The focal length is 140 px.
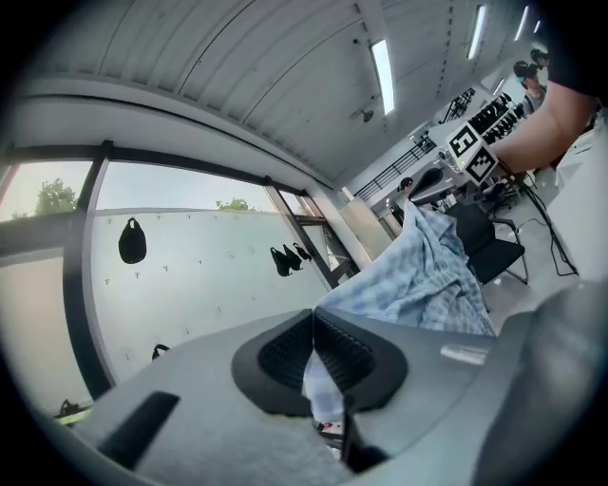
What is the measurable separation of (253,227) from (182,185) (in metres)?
0.661

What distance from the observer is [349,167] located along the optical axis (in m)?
3.252

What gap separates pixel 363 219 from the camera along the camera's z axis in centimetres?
211.0

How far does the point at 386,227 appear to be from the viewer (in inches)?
86.52

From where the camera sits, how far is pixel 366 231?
2.107 metres

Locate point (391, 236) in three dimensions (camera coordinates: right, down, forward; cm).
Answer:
(135.7, -4.5, 216.3)

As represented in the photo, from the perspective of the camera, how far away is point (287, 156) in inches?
69.30

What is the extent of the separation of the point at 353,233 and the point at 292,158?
1.445 m

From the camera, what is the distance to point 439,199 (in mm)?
225

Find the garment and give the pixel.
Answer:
[418,280]

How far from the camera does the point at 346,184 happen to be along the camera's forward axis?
3.392 metres

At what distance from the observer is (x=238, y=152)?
47.87 inches

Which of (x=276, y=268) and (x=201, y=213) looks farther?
(x=276, y=268)

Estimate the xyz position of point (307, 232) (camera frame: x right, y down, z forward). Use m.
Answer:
(-0.021, -0.100, 1.900)

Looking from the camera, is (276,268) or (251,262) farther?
(276,268)

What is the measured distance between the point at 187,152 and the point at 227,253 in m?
0.973

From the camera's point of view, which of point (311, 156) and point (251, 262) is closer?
point (251, 262)

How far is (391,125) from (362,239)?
2.488 m
